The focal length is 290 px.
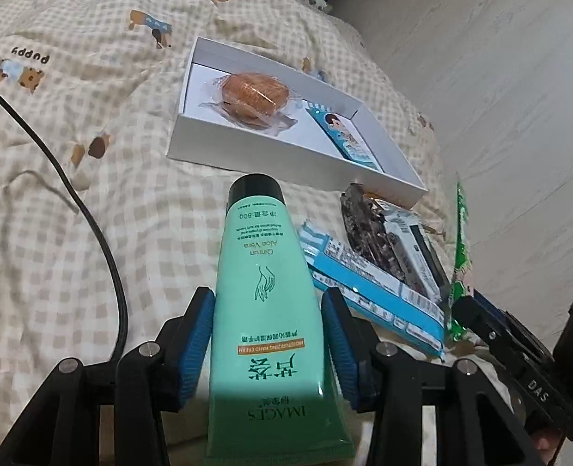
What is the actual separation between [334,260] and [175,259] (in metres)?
0.09

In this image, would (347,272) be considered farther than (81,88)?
No

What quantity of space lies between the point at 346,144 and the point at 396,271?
175 millimetres

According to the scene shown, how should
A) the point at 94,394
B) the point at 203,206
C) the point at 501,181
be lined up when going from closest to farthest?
the point at 94,394, the point at 203,206, the point at 501,181

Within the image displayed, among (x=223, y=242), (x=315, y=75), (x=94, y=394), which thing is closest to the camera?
(x=94, y=394)

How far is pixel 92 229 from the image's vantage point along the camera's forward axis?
0.15 meters

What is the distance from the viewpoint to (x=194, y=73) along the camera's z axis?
27.6cm

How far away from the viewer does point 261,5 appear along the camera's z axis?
0.36 metres

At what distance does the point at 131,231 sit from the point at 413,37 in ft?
3.71

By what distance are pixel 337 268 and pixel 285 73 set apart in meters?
0.28

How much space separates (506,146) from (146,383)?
81.7 centimetres

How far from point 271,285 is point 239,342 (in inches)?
1.05

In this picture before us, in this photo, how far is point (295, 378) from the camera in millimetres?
90

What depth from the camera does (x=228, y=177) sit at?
19.3cm

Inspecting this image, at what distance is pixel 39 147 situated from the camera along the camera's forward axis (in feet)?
0.53

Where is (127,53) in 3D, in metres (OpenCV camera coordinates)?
(-0.189, -0.216, 0.252)

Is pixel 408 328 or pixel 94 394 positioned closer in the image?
pixel 94 394

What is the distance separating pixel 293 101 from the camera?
346 mm

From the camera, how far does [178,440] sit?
0.284ft

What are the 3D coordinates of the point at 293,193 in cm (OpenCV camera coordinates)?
(0.5, -2.9, 20.8)

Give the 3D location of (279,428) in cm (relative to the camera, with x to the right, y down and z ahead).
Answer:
(-0.1, 6.4, 7.7)

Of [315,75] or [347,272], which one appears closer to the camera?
[347,272]

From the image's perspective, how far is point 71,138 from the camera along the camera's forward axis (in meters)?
0.19
